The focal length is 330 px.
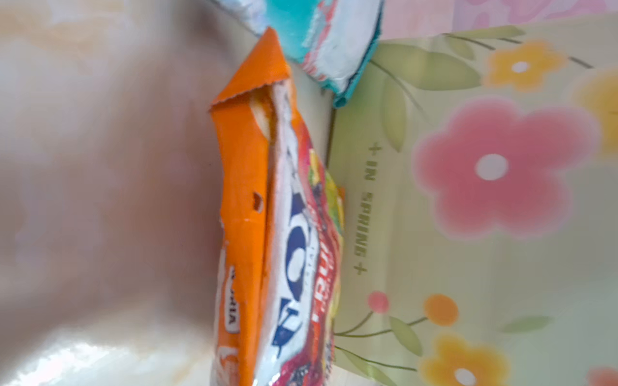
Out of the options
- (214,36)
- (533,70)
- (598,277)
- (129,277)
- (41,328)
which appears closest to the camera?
(41,328)

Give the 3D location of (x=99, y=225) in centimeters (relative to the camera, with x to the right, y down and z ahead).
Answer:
(-6.9, 1.0, 9.5)

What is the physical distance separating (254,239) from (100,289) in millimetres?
59

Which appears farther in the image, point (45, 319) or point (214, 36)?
point (214, 36)

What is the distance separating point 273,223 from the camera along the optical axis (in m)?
0.09

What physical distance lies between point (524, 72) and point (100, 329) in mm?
224

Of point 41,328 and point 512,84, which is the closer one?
point 41,328

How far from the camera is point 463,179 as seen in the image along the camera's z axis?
0.20m

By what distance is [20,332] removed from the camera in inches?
2.95

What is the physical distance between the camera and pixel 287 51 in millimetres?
157

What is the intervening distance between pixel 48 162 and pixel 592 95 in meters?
0.22

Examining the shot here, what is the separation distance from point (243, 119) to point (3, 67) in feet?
0.21

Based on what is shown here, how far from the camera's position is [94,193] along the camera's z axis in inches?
3.67

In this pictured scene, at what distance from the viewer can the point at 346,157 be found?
0.779ft

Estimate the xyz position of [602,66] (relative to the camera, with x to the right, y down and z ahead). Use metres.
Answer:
(0.126, -0.050, 0.185)

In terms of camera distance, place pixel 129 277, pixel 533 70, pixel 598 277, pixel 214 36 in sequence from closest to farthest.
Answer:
pixel 129 277, pixel 214 36, pixel 598 277, pixel 533 70

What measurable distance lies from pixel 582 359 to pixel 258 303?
16.5 centimetres

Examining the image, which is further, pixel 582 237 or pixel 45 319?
pixel 582 237

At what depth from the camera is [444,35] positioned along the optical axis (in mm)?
226

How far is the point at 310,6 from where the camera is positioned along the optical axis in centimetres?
15.8

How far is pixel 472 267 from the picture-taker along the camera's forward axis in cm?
19.1

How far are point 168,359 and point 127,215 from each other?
0.06 meters

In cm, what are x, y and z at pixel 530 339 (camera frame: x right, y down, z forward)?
(10.4, 6.8, 17.9)
